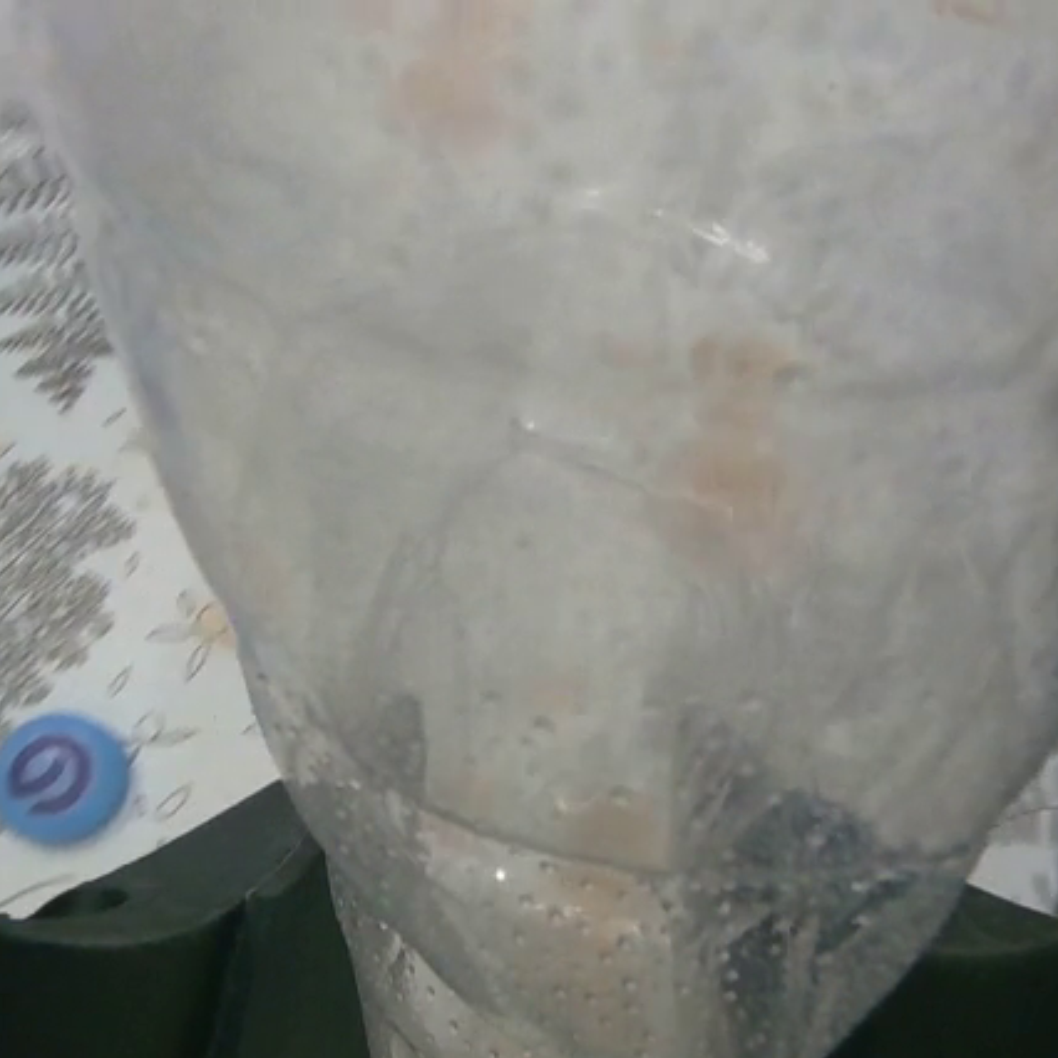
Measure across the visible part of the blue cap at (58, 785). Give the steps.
Real size ≈ 3.1 cm
Edge pixels: (58, 714), (58, 843)
Apparent size = 843 - 714 = 129 px
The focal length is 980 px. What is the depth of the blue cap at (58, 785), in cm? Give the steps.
Distance from the camera = focal length × real size / apparent size = 980 × 3.1 / 129 = 23.6 cm
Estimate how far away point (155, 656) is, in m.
0.253
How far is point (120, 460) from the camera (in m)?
0.272
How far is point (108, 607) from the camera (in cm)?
25.7
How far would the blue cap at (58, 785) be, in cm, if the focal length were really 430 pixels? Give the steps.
Distance from the camera = focal length × real size / apparent size = 430 × 3.1 / 129 = 10.3 cm
